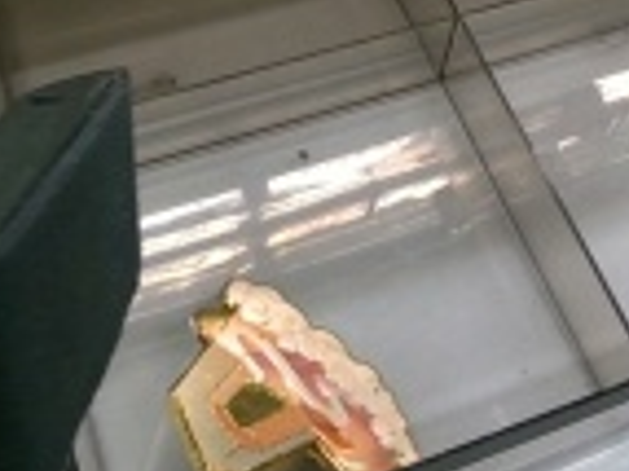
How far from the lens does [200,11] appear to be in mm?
175

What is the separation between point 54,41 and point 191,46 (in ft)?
0.079

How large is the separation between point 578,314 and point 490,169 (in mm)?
28

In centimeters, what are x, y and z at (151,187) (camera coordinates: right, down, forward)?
(-2.6, -0.8, 15.8)

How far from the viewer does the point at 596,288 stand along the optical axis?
0.484 feet

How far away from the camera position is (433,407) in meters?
0.142

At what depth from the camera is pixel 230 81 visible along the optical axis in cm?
16.8

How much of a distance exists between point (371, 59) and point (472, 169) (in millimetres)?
28

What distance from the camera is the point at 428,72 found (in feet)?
0.553

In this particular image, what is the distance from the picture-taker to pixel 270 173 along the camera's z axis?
0.160 m

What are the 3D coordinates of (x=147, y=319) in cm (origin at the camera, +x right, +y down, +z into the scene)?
(-2.5, 1.2, 14.8)

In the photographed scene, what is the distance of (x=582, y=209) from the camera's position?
0.516ft

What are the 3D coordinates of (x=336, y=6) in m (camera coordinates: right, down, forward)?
(0.004, -0.043, 0.175)

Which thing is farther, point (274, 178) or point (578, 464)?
point (274, 178)

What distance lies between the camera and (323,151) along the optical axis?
162 millimetres

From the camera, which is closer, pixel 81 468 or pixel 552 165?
pixel 81 468

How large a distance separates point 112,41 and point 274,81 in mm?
30

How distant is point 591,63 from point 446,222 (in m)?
0.044

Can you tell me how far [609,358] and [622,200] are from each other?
29mm

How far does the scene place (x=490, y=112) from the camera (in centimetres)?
16.0
